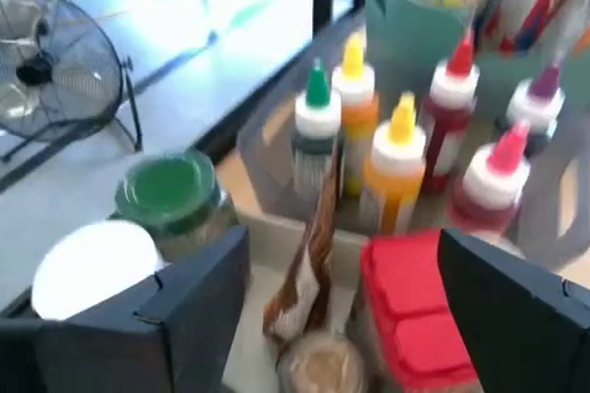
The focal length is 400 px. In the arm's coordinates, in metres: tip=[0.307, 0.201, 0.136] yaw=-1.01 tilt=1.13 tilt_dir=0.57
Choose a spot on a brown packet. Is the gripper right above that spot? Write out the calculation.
Brown packet: pixel (309, 251)
Going straight down, the gripper lands at: (329, 380)
Error right in the picture ≈ -0.010 m
Error up in the picture ≈ 0.046 m
Picture right, in the arm's axes = (cos(yaw), sin(yaw)) = (cos(-1.01), sin(-1.01)) = (0.532, -0.847)
Picture up, in the arm's axes = (-sin(yaw), cos(yaw)) = (0.847, 0.532)
Move = error right * picture right + error up * picture up = -0.010 * (0.532, -0.847) + 0.046 * (0.847, 0.532) = (0.034, 0.033) m
Goal = tip + move = (0.307, 0.201) + (0.034, 0.033) = (0.341, 0.234) m
Distance to move = sqrt(0.034^2 + 0.033^2) = 0.047 m
Lined up (within 0.02 m)? 0.047 >= 0.02, so no
